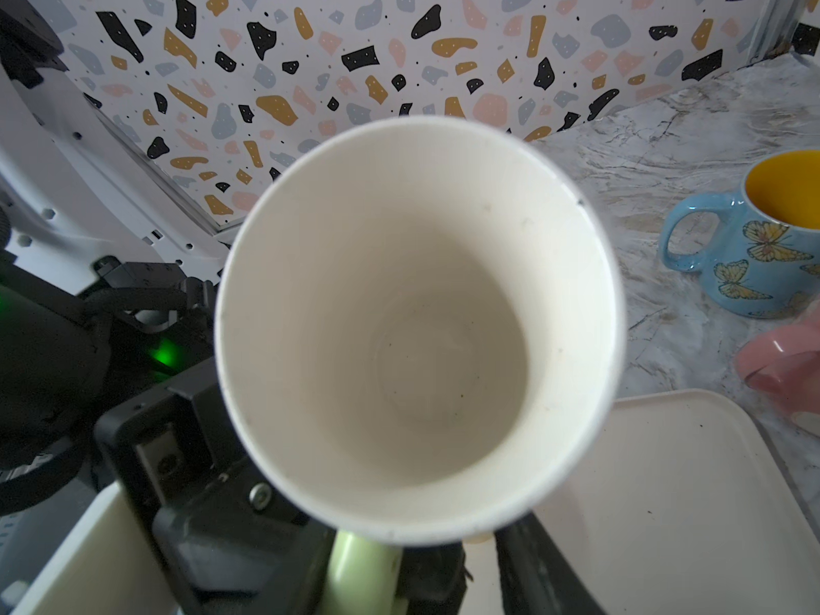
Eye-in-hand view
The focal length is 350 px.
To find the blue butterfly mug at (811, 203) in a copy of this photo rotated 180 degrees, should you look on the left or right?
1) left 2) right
1
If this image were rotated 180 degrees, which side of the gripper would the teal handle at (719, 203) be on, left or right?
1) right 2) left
2
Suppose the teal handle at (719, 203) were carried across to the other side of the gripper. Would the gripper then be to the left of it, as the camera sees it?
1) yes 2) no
2
